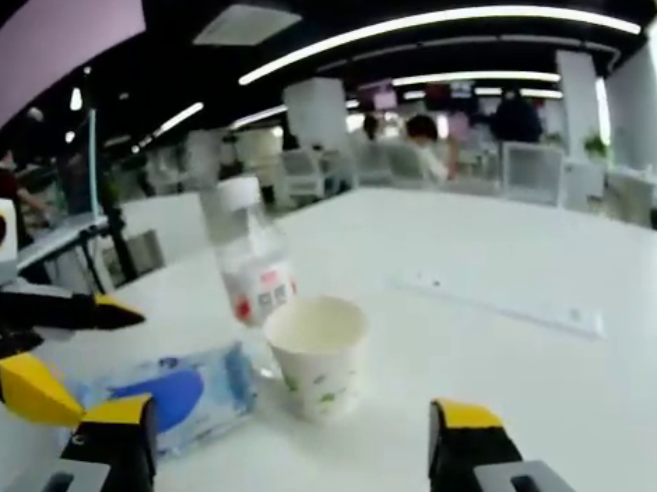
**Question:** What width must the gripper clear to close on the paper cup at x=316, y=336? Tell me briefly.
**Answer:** It measures about 59 mm.

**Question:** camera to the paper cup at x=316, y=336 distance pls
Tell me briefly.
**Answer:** 202 mm.

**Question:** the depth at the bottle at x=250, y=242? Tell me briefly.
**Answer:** Approximately 218 mm.

